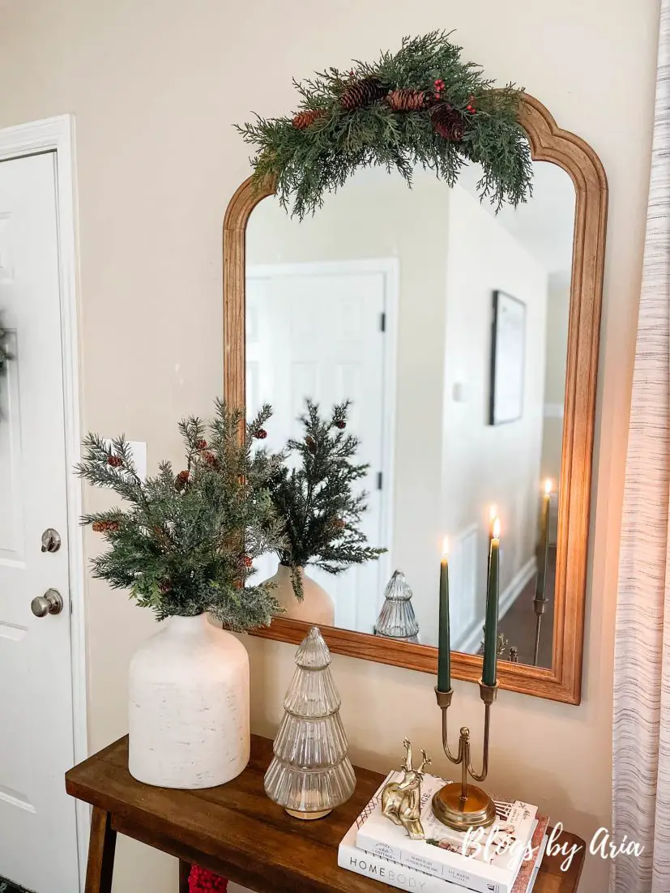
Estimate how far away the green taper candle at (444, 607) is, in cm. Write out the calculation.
Endpoints: (444, 541), (444, 693)
True span ≈ 22.8 cm
Span in the image = 693 - 541 = 152 px
Focal length ≈ 680 px
Distance from the camera = focal length * true span / span in the image = 680 * 22.8 / 152 = 102.0 cm
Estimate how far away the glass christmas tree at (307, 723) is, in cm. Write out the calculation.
Endpoints: (319, 629), (276, 803)
True span ≈ 30.7 cm
Span in the image = sqrt((319 - 276)^2 + (803 - 629)^2) = 179 px
Distance from the camera = focal length * true span / span in the image = 680 * 30.7 / 179 = 116.6 cm
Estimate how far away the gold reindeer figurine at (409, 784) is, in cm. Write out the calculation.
Endpoints: (408, 739), (401, 827)
True span ≈ 13.2 cm
Span in the image = sqrt((408 - 401)^2 + (827 - 739)^2) = 88 px
Distance from the camera = focal length * true span / span in the image = 680 * 13.2 / 88 = 102.0 cm
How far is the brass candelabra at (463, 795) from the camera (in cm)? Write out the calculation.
Endpoints: (480, 685), (480, 826)
True span ≈ 21.7 cm
Span in the image = 826 - 685 = 141 px
Distance from the camera = focal length * true span / span in the image = 680 * 21.7 / 141 = 104.7 cm
